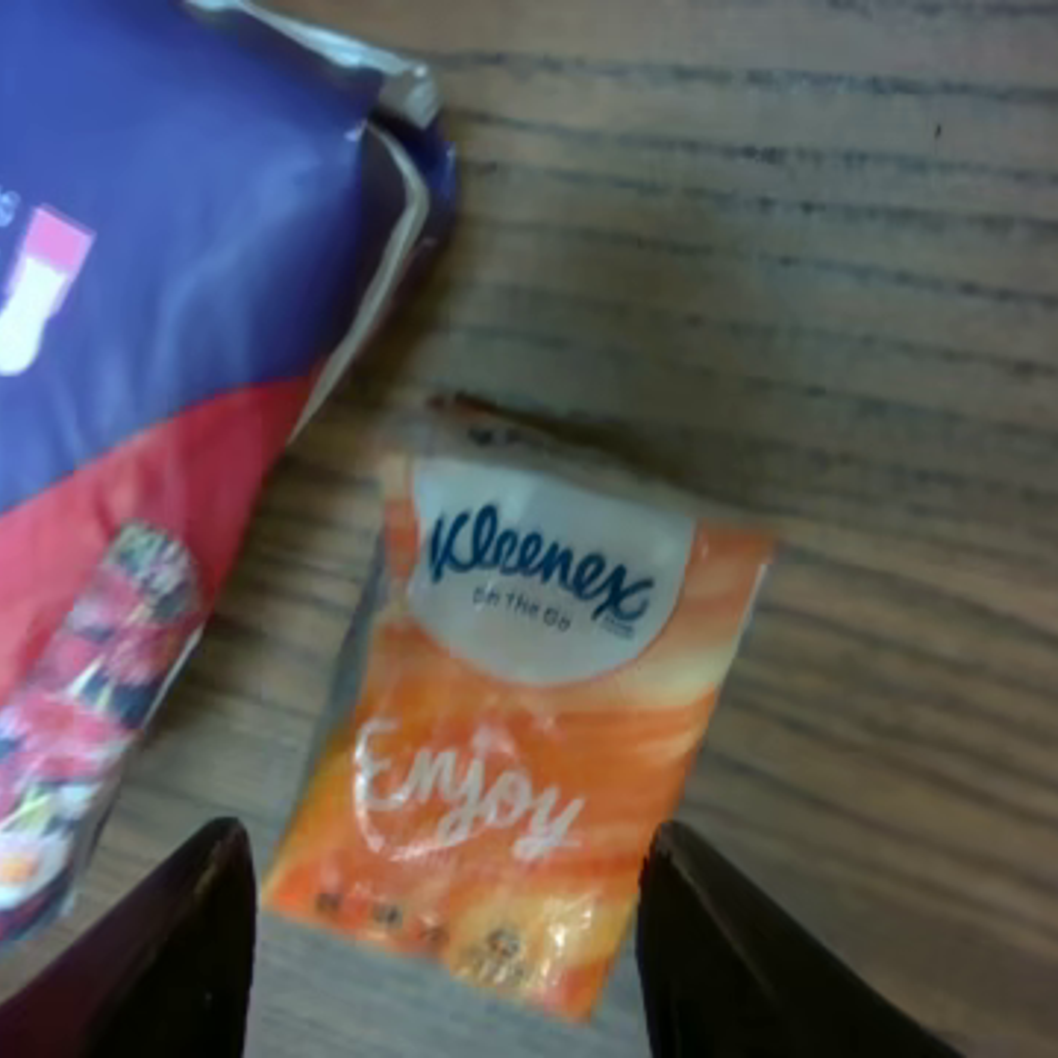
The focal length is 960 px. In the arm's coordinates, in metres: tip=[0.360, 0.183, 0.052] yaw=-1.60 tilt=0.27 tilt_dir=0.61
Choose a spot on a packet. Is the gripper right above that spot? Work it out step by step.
Packet: at (562, 586)
Where the gripper would land: (476, 754)
Offset right in the image ~ 0.010 m
Offset up in the image ~ 0.022 m
Image right, in the arm's axes = (cos(yaw), sin(yaw)) = (cos(-1.60), sin(-1.60)) = (-0.029, -1.000)
Image up, in the arm's axes = (-sin(yaw), cos(yaw)) = (1.000, -0.029)
Move = offset right * image right + offset up * image up = 0.010 * (-0.029, -1.000) + 0.022 * (1.000, -0.029) = (0.022, -0.011) m
New position = tip + move = (0.360, 0.183) + (0.022, -0.011) = (0.382, 0.172) m
Distance to move = sqrt(0.022**2 + (-0.011)**2) = 0.025 m
Lined up (within 0.02 m)? 0.025 >= 0.02, so no
